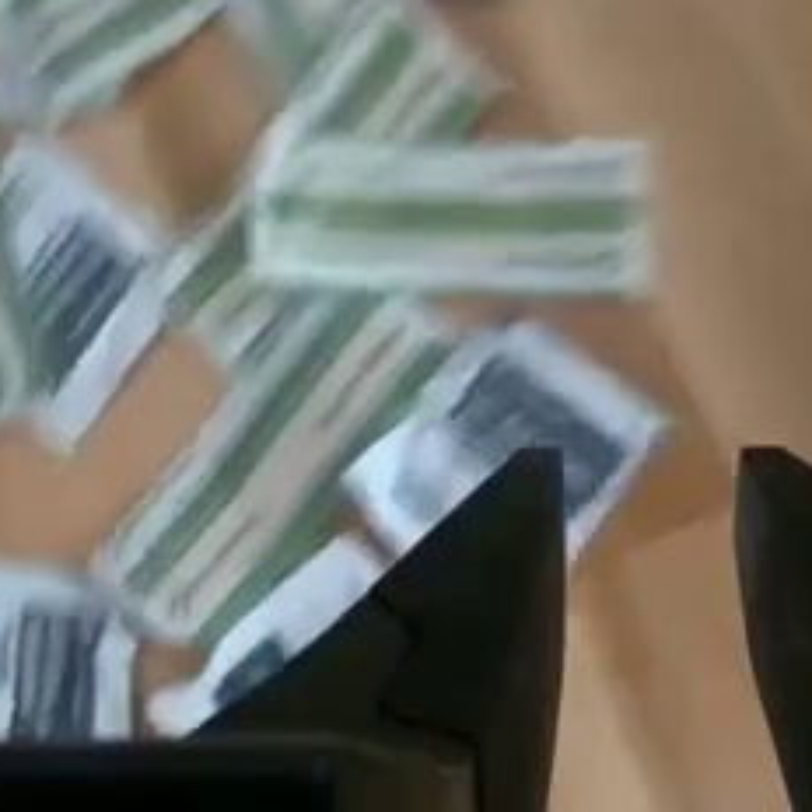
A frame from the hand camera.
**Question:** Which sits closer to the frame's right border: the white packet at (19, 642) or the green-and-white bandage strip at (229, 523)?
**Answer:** the green-and-white bandage strip

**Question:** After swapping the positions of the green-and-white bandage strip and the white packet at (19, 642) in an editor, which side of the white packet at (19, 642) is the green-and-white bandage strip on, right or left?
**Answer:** left

